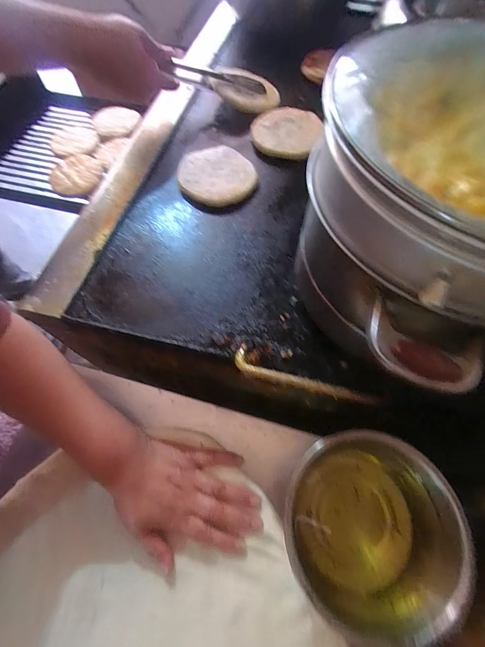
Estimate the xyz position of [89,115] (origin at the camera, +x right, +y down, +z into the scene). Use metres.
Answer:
(-0.416, -0.565, 0.799)

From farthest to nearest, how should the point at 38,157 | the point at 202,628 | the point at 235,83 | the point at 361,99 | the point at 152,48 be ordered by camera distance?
the point at 38,157 > the point at 235,83 > the point at 152,48 > the point at 202,628 > the point at 361,99

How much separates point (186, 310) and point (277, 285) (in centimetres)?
11.7

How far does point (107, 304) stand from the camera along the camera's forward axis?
355 millimetres

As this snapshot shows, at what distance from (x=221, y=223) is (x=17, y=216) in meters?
1.824

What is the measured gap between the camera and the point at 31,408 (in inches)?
11.49

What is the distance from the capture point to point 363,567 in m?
0.307

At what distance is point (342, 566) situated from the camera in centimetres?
30.7

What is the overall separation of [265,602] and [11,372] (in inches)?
13.62

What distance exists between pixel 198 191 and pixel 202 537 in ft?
1.448

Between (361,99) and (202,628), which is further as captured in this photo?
(202,628)

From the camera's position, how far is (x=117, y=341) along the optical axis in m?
0.361

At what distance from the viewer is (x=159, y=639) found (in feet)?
0.983

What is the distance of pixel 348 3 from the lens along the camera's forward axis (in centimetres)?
68.9

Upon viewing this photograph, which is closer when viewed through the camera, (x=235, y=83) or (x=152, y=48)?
(x=152, y=48)

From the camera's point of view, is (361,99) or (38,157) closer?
(361,99)

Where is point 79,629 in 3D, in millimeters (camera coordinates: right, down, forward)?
(-165, 309, 298)

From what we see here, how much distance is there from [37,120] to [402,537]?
1154 millimetres

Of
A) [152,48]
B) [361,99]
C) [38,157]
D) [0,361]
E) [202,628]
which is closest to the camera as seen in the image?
[361,99]

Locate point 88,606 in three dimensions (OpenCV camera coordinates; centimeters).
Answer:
(-16.0, 29.3, 30.6)

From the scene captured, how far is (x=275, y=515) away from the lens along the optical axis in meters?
0.341

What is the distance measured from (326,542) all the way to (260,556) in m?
0.073

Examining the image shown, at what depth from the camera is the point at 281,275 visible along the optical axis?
0.378 metres
